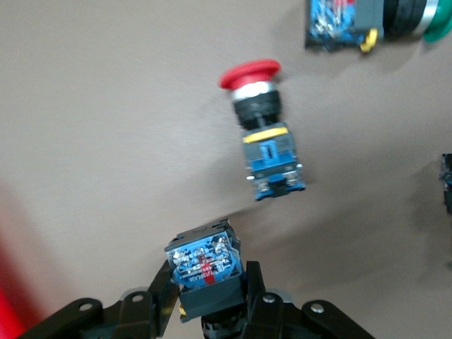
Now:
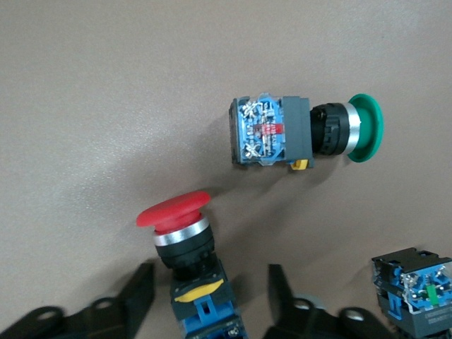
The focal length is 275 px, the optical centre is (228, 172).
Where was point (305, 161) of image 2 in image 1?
[374, 32]
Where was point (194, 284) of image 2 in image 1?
[260, 129]
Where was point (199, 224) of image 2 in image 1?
[268, 85]
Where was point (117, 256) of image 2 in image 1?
[200, 124]
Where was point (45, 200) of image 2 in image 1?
[151, 75]
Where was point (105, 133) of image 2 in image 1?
[197, 21]
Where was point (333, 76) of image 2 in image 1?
out of view
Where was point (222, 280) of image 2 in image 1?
[285, 129]
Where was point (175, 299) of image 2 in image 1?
[244, 140]
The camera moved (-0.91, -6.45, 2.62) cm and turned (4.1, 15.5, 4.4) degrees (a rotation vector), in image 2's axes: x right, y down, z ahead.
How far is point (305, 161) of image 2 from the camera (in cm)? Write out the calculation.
Match in image 1: (374, 32)
Lens distortion: small
With the camera's turn undone = (374, 32) rotated by (-4.1, -15.5, -4.4) degrees = (277, 60)
Shift in y = 60 - 161 = -101 px
Pixels from centre = 60 - 172 = -112 px
Depth = (focal length * move down - pixels from centre * move ahead) / shift = (275 * (-6.45) - (-112) * 2.62) / (-101) = (-1773.75 - (-293.44)) / (-101) = -1480.31 / (-101) = 14.7 cm
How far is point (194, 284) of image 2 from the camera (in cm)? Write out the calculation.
Match in image 1: (260, 129)
Lens distortion: small
With the camera's turn undone = (260, 129) rotated by (-4.1, -15.5, -4.4) degrees = (183, 149)
Shift in y = 149 - 284 = -135 px
Pixels from centre = 149 - 172 = -23 px
Depth = (focal length * move down - pixels from centre * move ahead) / shift = (275 * (-6.45) - (-23) * 2.62) / (-135) = (-1773.75 - (-60.26)) / (-135) = -1713.49 / (-135) = 12.7 cm
